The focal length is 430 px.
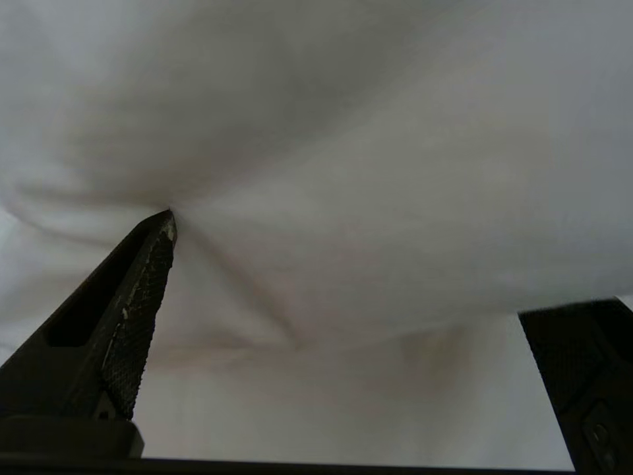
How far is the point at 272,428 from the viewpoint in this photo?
0.17 meters

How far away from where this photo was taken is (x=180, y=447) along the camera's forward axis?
176 mm

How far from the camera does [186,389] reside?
7.20 inches

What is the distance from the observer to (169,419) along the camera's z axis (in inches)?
7.14

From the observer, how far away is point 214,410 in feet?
0.57
